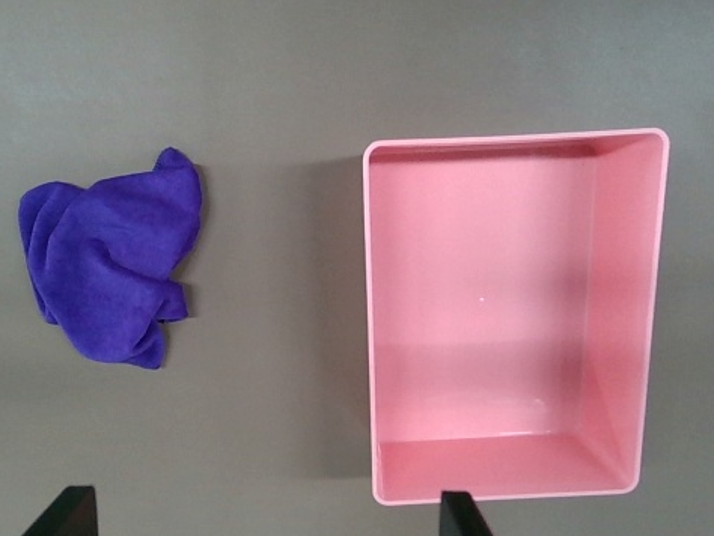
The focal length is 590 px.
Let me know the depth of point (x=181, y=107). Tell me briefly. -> Maybe 21.1 inches.
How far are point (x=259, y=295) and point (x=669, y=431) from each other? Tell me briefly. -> Around 17.9 inches.
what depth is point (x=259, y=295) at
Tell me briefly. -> Roughly 22.7 inches.
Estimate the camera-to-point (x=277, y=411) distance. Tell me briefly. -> I'd say 23.6 inches.
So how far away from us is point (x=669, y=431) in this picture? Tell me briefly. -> The camera is 24.9 inches from point (x=669, y=431).
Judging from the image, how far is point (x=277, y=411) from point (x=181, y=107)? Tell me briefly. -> Around 12.5 inches.
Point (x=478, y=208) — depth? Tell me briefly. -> I'd say 22.5 inches.
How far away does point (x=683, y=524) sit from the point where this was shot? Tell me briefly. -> I'd estimate 25.9 inches.
